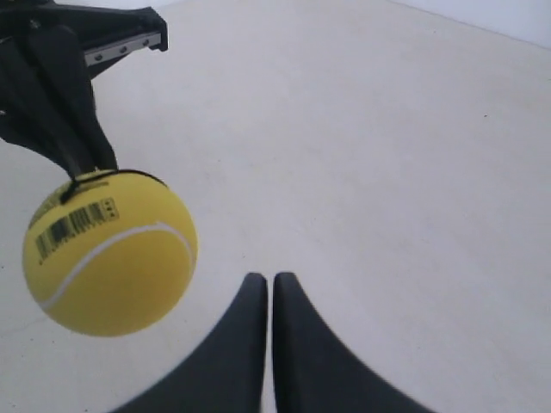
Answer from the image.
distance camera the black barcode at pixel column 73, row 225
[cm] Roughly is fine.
14
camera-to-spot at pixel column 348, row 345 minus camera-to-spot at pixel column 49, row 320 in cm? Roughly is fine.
-5
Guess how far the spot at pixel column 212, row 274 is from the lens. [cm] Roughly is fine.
30
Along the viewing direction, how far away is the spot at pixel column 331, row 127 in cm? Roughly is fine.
43
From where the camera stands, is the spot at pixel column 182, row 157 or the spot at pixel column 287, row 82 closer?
spot at pixel column 182, row 157
